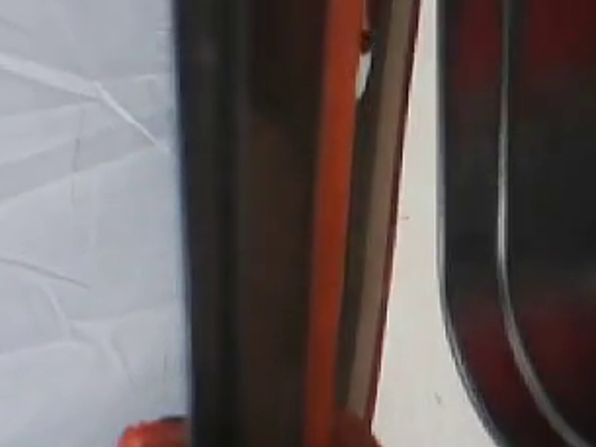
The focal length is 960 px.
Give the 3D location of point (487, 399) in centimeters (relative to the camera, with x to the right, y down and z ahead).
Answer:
(4.2, 3.9, 21.7)

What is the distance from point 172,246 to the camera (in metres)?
0.639

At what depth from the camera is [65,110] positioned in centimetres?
58.6

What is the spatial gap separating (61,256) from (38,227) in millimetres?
25

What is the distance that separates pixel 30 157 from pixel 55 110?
0.033 metres

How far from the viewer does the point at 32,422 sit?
63.8 cm

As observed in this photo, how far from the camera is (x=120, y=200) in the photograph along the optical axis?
2.019 feet

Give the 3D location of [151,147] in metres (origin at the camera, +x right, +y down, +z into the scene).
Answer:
(-0.094, -0.049, 0.613)

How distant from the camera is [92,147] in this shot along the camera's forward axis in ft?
1.966

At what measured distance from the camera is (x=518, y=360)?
0.222 metres

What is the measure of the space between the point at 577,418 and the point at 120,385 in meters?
0.487

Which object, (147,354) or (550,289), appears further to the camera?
(147,354)

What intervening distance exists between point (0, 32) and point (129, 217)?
14.1cm

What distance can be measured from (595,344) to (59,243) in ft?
1.457

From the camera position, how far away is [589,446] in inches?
7.94

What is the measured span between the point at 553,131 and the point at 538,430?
0.217 feet

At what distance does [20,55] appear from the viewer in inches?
22.30

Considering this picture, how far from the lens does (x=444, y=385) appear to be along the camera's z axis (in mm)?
374

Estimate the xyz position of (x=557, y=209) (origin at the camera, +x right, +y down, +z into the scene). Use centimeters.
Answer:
(5.9, -0.3, 22.5)
